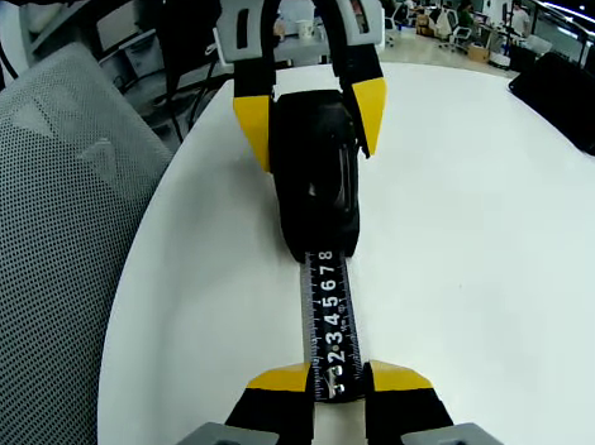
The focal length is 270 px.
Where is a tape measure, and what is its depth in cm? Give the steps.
Pixel: (331, 331)
Edge pixels: (305, 330), (354, 323)
Apparent span = √((354 − 305)² + (330 − 323)²) = 49 px
Actual span ≈ 2.5 cm
Distance from the camera = focal length × actual span / apparent span = 270 × 2.5 / 49 = 13.8 cm
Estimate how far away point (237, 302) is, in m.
0.15
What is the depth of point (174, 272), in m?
0.16
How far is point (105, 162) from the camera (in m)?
0.18
